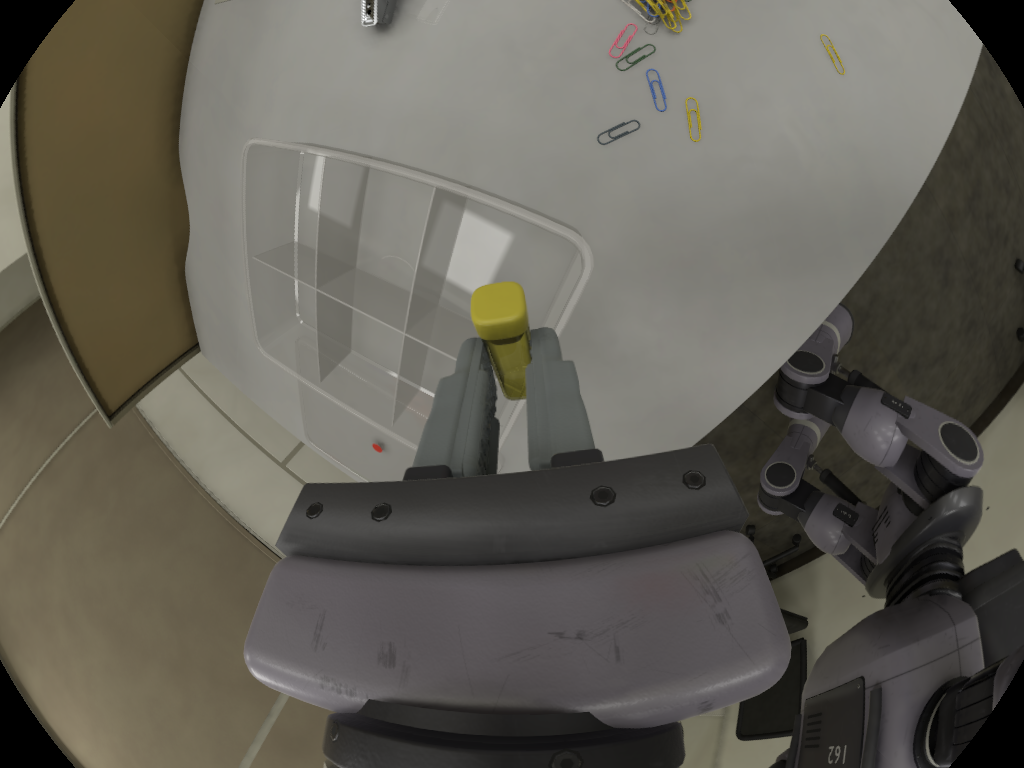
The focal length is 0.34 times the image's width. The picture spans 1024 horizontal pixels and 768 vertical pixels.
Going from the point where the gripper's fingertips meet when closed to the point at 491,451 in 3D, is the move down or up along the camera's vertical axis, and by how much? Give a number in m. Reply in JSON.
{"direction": "down", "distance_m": 0.034}

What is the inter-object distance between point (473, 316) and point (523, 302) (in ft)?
0.060

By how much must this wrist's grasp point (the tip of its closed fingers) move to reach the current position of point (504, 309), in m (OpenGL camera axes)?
(-0.003, 0.016, 0.033)

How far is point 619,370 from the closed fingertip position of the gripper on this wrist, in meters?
0.119

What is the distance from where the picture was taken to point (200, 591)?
699mm

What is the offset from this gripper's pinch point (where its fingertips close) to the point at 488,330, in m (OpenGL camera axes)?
(-0.009, 0.009, 0.031)

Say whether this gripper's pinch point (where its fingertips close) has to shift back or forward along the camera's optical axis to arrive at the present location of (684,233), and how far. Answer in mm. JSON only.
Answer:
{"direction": "forward", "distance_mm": 22}

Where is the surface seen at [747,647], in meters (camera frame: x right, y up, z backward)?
(0.032, -0.036, -0.030)

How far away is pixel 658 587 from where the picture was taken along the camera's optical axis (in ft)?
0.139

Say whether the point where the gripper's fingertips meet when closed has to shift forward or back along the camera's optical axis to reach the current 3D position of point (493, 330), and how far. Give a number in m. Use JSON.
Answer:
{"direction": "back", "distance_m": 0.031}

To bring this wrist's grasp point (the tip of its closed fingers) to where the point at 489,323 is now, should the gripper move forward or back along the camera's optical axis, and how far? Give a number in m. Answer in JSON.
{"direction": "back", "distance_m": 0.034}

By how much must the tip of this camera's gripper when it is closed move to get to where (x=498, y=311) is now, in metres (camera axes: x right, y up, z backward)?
(-0.005, 0.015, 0.033)

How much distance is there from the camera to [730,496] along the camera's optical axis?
0.052 m

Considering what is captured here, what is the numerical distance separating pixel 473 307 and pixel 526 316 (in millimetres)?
19

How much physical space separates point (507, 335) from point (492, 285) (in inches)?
0.79

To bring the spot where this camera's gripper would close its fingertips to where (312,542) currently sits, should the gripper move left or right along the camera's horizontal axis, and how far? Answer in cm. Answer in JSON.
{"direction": "left", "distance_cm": 4.1}

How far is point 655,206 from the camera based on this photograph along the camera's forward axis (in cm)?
17.3

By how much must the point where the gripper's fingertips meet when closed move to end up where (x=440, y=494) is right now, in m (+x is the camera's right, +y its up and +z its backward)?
(-0.015, -0.032, 0.087)

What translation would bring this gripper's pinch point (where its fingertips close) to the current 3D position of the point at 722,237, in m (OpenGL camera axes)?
(0.123, 0.076, -0.015)

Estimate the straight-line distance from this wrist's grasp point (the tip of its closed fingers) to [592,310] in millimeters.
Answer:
97
